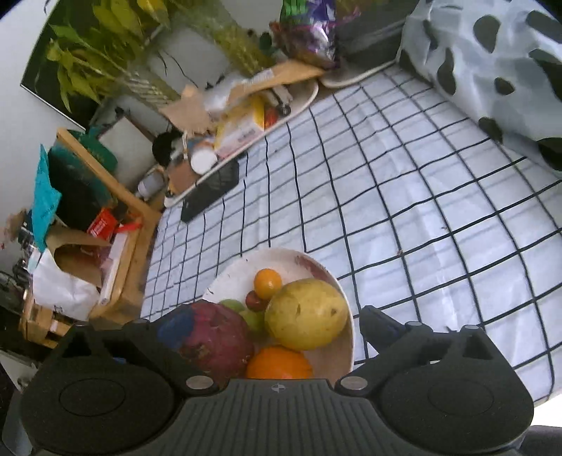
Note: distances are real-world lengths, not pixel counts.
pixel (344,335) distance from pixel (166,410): 0.15 m
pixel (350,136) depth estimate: 0.31 m
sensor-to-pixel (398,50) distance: 0.27 m
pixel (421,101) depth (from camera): 0.25 m
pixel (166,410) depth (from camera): 0.04 m
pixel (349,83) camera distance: 0.35 m
